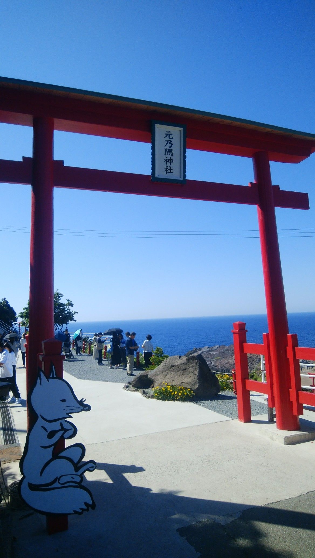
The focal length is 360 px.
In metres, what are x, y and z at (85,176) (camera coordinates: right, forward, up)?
(-0.94, 4.66, 1.33)

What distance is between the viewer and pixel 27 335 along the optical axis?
4.15 meters

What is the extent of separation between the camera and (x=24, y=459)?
312 centimetres

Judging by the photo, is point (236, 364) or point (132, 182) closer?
point (132, 182)

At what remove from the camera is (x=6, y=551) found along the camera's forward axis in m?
2.66

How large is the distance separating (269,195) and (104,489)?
4855 mm

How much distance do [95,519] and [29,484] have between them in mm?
801

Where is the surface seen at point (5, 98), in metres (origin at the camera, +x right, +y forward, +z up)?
(-1.86, 4.35, 2.20)

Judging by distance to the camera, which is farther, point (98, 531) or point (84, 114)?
point (84, 114)

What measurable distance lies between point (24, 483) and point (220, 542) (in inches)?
68.1

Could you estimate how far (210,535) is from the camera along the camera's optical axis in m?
3.06

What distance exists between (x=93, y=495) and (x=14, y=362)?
528cm

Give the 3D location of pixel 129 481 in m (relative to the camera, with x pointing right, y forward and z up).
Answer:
(-0.32, 4.12, -2.34)

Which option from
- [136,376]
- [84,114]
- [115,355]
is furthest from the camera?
[115,355]

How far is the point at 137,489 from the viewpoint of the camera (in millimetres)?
3951

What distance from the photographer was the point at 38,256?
160 inches

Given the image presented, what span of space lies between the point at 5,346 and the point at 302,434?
21.2 feet

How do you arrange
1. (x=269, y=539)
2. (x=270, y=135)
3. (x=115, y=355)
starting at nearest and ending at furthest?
(x=269, y=539), (x=270, y=135), (x=115, y=355)

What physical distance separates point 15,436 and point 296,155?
6776mm

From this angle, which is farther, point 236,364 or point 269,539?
point 236,364

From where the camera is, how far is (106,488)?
13.1 feet

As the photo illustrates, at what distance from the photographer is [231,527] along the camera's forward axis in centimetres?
316

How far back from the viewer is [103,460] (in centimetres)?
473
